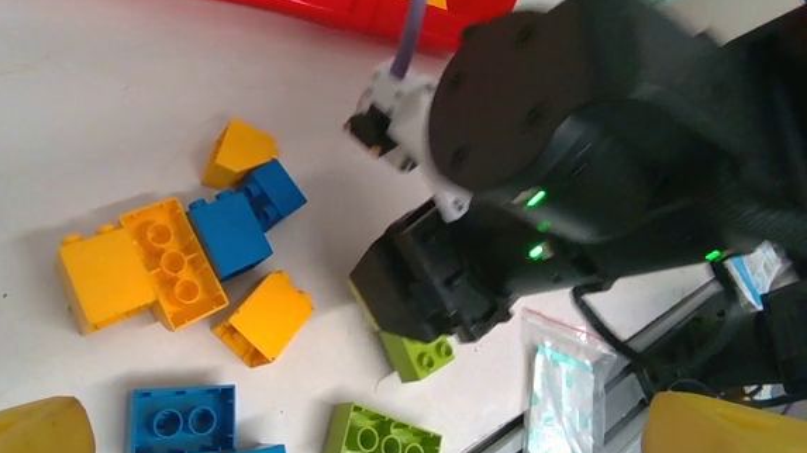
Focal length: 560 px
Leave the rightmost of the two items and take the other. Which one gets taken, the flat green brick at <382, 445> or the blue brick at <244, 220>? Answer: the blue brick
Does nudging the blue brick at <244, 220> on its right side, as the camera sees it, move it farther or closer, relative to the flat green brick at <382, 445>? Answer: farther
